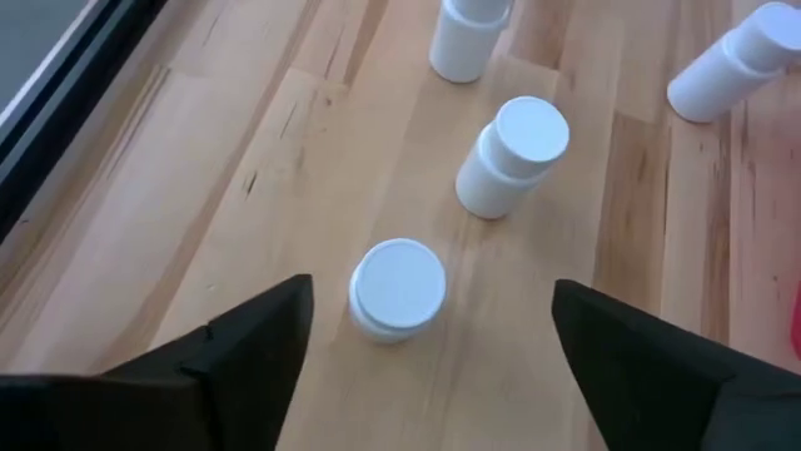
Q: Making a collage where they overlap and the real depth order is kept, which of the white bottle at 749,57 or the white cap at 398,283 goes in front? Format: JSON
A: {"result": "the white cap"}
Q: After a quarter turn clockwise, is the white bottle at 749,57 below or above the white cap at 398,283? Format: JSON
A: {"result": "below"}
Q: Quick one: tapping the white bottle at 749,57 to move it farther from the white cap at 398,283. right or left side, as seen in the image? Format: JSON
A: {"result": "left"}
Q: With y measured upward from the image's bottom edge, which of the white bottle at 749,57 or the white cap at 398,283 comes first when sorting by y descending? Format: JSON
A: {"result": "the white bottle"}
